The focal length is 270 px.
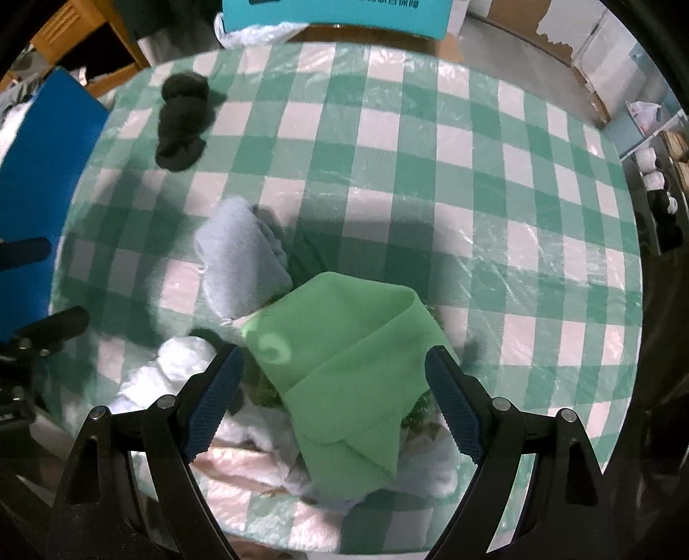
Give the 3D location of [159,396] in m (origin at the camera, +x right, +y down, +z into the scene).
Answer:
(-0.092, 0.062, 0.108)

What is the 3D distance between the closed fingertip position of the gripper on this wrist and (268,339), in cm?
3.5

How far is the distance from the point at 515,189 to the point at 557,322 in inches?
4.23

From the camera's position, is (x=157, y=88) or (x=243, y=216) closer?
(x=243, y=216)

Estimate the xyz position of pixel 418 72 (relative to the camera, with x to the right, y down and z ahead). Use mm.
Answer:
(71, -173, 164)

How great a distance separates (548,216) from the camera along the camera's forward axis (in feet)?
0.517

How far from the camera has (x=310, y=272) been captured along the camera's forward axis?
16.3 centimetres

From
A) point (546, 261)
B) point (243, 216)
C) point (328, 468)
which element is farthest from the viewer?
point (546, 261)

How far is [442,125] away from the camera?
169 millimetres

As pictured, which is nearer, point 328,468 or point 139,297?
point 328,468

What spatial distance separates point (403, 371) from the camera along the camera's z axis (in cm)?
11.7

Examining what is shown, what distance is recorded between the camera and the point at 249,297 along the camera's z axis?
0.421 feet

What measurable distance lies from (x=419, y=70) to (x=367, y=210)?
13.9 centimetres

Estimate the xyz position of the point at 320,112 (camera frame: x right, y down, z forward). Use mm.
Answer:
(-10, -126, 173)

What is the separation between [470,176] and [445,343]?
0.124 metres

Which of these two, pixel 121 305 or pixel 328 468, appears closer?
pixel 328 468

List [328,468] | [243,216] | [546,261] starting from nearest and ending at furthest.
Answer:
[328,468]
[243,216]
[546,261]

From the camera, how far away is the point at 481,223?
0.163 metres

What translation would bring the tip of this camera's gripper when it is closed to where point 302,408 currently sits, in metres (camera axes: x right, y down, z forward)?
(-0.016, 0.025, -0.014)

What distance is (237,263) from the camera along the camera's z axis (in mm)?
122

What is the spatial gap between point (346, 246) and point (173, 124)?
16.1cm

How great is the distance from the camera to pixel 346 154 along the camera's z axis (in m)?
0.171

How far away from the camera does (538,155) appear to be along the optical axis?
16.1 centimetres

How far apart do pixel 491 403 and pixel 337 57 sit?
250 mm

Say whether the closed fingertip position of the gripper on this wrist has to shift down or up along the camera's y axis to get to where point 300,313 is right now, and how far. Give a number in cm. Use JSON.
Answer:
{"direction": "up", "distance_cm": 1.9}

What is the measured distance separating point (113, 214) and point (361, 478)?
254 millimetres

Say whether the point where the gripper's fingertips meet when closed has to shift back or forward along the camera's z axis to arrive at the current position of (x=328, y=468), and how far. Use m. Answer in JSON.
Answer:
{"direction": "back", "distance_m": 0.031}
